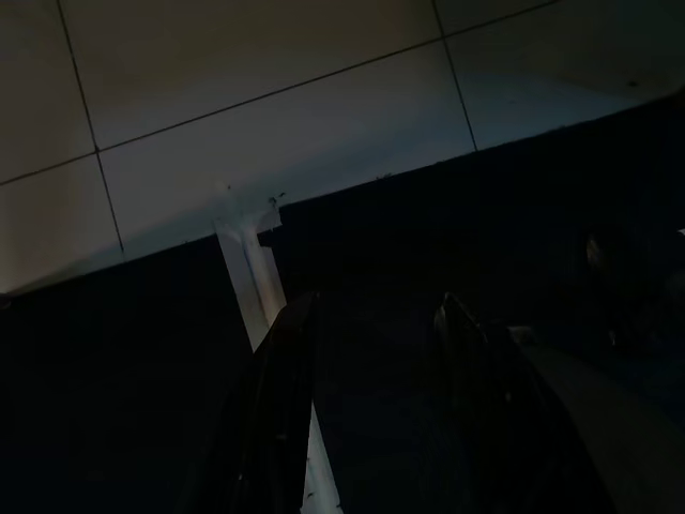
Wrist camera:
What's the depth to pixel column 497, row 287 in cm?
Answer: About 61.3 centimeters from the camera.
Please tell me the depth of pixel column 51, row 185 as seen from the camera. Answer in cm.
Answer: It's roughly 68.2 centimeters from the lens.
Say the depth of pixel column 427, row 136. Answer in cm.
Answer: Roughly 63.8 centimeters.
